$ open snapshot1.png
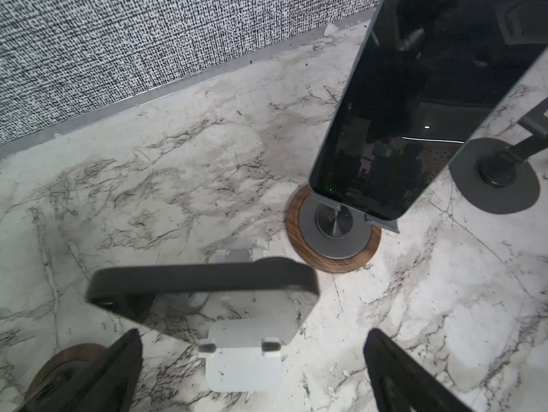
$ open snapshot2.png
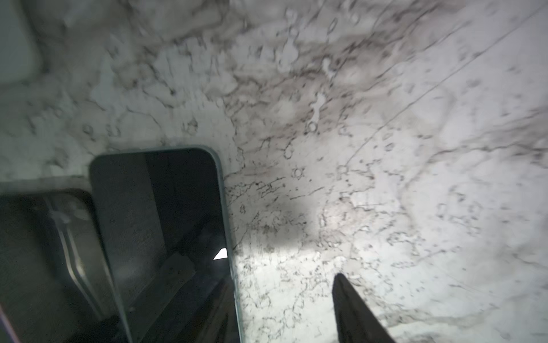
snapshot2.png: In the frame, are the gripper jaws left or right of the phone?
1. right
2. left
1.

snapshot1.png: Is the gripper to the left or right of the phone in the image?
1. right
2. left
2.

